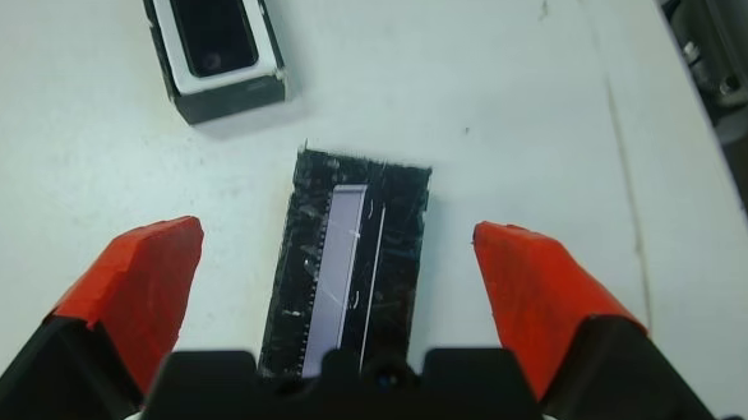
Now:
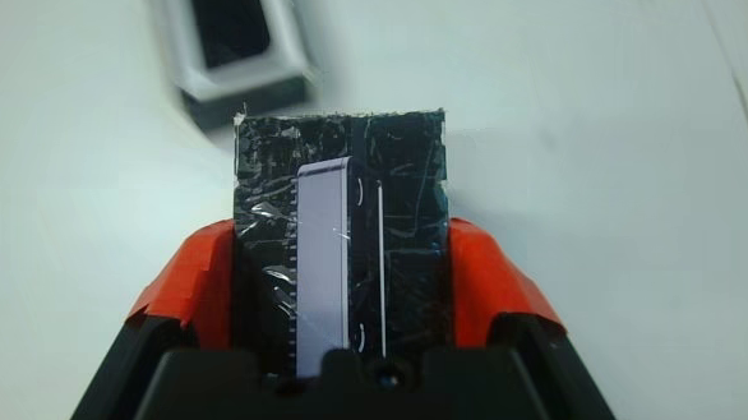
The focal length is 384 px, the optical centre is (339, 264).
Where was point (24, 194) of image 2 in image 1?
[14, 174]
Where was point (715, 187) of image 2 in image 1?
[586, 168]
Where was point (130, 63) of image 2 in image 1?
[106, 49]
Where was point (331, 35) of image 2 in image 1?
[293, 32]
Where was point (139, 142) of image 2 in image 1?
[123, 126]
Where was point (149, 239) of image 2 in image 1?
[142, 214]
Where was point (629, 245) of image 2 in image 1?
[523, 213]
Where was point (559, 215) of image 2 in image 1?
[475, 190]
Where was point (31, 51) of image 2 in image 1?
[1, 34]
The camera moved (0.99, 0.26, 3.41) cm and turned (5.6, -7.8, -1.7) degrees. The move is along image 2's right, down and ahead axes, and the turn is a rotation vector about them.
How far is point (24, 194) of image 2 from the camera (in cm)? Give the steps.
Same point in image 1: (14, 174)
Lens distortion: small
Corrected for the turn = (14, 174) rotated by (-5.6, 7.8, 1.7) degrees = (101, 212)
Shift in x = 101 − 24 = 77 px
Pixels from centre = 101 − 339 = -238 px
Depth = (focal length × move right − pixels from centre × move ahead) ÷ shift = (384 × 0.99 − (-238) × 3.41) ÷ 77 = (380.16 − (-811.58)) ÷ 77 = 1191.74 ÷ 77 = 15.5 cm
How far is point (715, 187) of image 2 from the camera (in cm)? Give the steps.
Same point in image 1: (586, 168)
Lens distortion: too large to triangulate
Estimated depth ≈ 12.6 cm
